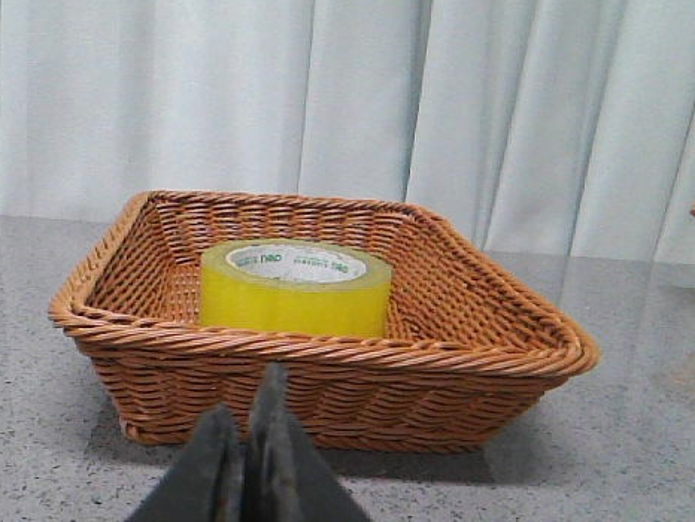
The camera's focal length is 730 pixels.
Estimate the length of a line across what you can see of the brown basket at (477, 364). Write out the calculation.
True size ≈ 24.0 cm
Edges: (49, 313), (581, 330)
Apparent size = √((581 - 49)² + (330 - 313)²) = 532 px
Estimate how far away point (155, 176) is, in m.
0.78
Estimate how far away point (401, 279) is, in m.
0.56
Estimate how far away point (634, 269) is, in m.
0.76
